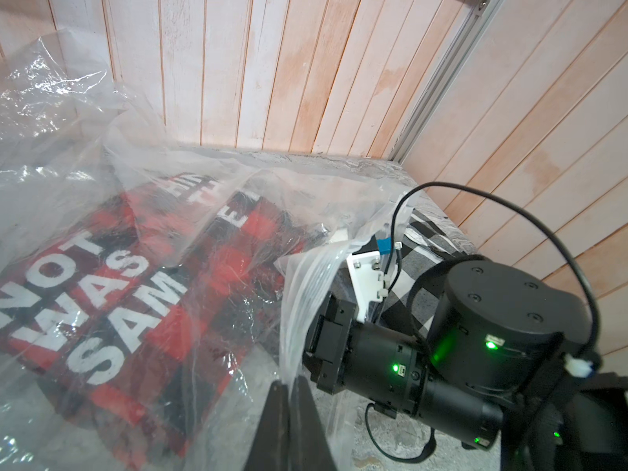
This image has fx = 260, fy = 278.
Input: Who's farther from the camera here, the spot at 246,31 or the spot at 324,340?
Output: spot at 246,31
Input: The spot at 479,375 and the spot at 581,229: which one is nearer to the camera?
Output: spot at 479,375
Input: What depth would a depth sensor at the camera report for the spot at 91,18, in centimetres? Leave out the unit.
Output: 35.5
Input: If you measured straight from the spot at 581,229 to the spot at 143,114 with a ruler, what would you get, in centimetres? Leave out the unit.
Output: 79.6
Input: For the log: distance between the spot at 91,18 and the spot at 466,30, in centimetres? Leave out the unit.
Output: 70.1
Input: Measure the spot at 324,340 to the spot at 246,31, straight line. (in centimetres) Leave out the unit.
Output: 49.6
Input: What distance is the spot at 143,114 from the camera at, in centimetres? Leave out the unit.
Output: 45.5
